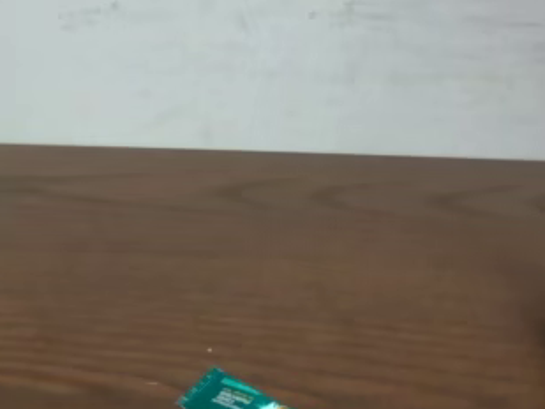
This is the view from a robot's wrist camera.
true distance the spot at pixel (277, 94) to the spot at pixel (210, 330): 11.9 inches
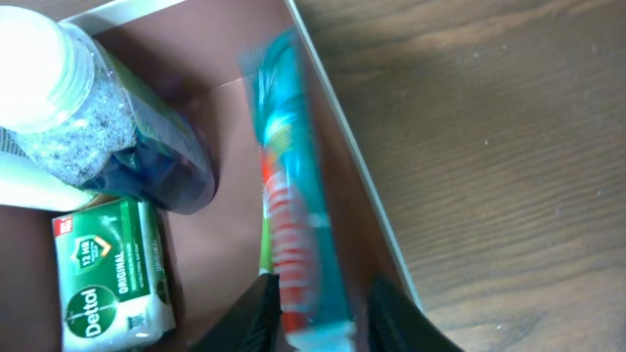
true distance the spot at pixel (462, 196) to the spot at pixel (76, 169): 8.1 inches
